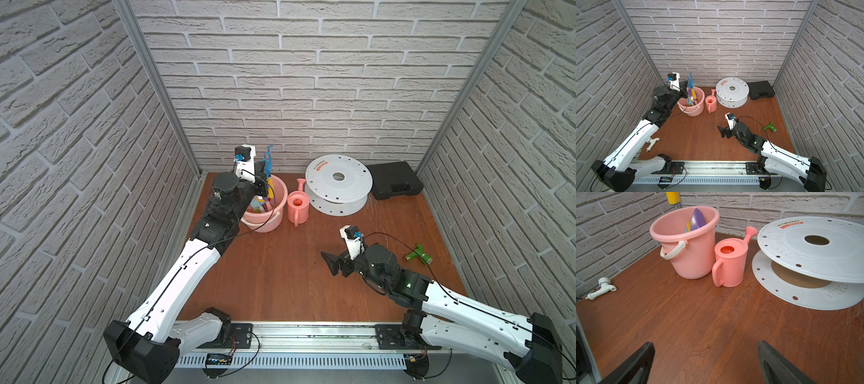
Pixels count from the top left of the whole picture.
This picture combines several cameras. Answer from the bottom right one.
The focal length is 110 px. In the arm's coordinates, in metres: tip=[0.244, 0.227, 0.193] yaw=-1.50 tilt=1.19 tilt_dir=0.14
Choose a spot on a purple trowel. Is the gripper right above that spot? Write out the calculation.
Purple trowel: at (698, 219)
Spot straight below the gripper: (721, 371)
Error right in the picture ≈ -0.034 m
Error up in the picture ≈ 0.362 m
Picture right, in the arm's axes = (cos(yaw), sin(yaw)) = (cos(-1.50), sin(-1.50)) = (0.071, -0.997)
Picture up, in the arm's axes = (-sin(yaw), cos(yaw)) = (0.997, 0.071)
Move = error right * picture right + error up * picture up = -0.034 * (0.071, -0.997) + 0.362 * (0.997, 0.071) = (0.358, 0.060) m
Target = tip + move = (0.244, 0.227) + (0.358, 0.060) = (0.602, 0.287) m
Length of the move = sqrt(0.358^2 + 0.060^2) = 0.363 m
Lined up (within 0.02 m)? 0.363 >= 0.02, so no
